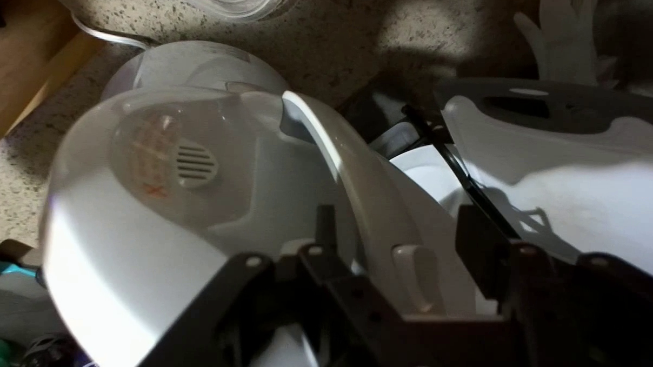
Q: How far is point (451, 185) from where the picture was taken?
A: About 62.8 cm
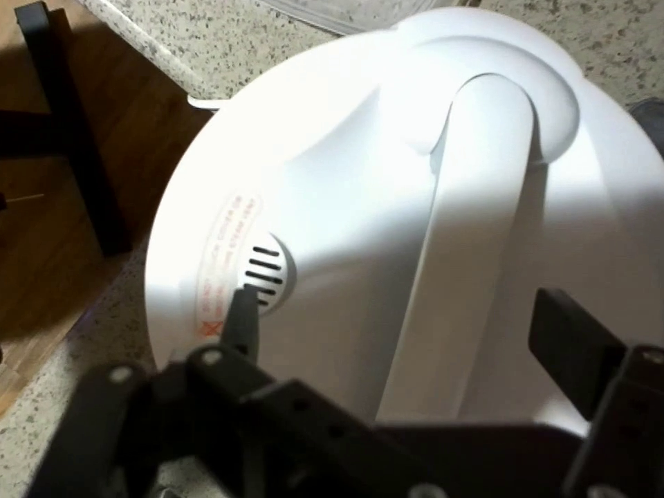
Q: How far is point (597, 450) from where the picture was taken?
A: About 8.1 cm
